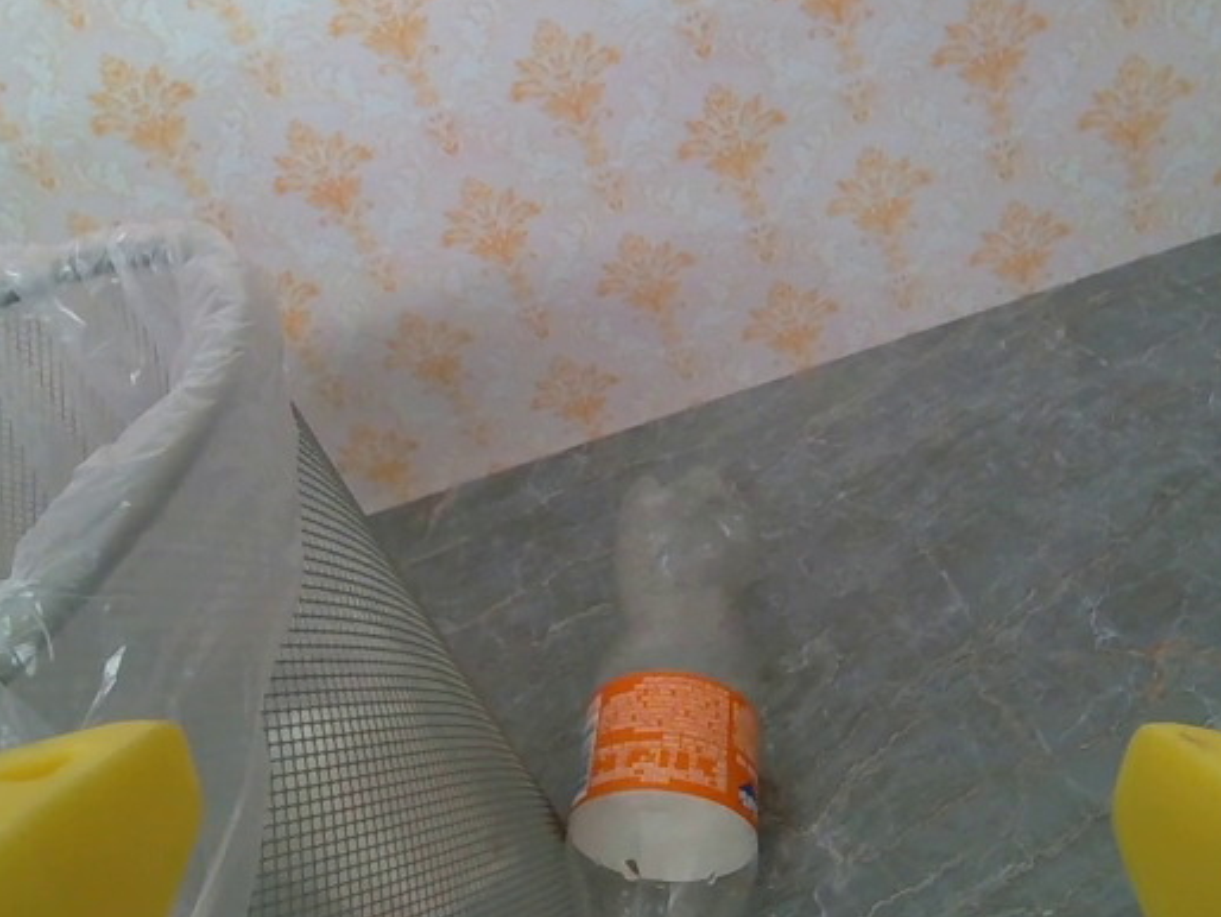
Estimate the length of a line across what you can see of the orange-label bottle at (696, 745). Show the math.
True size: about 6.5 cm
Edges: (586, 733), (756, 753)
Size in the image = sqrt((756 - 586)^2 + (753 - 733)^2) = 171 px
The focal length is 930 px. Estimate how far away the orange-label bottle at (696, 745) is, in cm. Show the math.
Distance = focal length * true size / size in the image = 930 * 6.5 / 171 = 35.4 cm
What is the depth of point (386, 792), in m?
0.257
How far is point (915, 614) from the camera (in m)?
0.421
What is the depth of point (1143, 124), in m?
0.511
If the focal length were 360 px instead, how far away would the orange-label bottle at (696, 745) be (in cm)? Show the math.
Distance = focal length * true size / size in the image = 360 * 6.5 / 171 = 13.7 cm
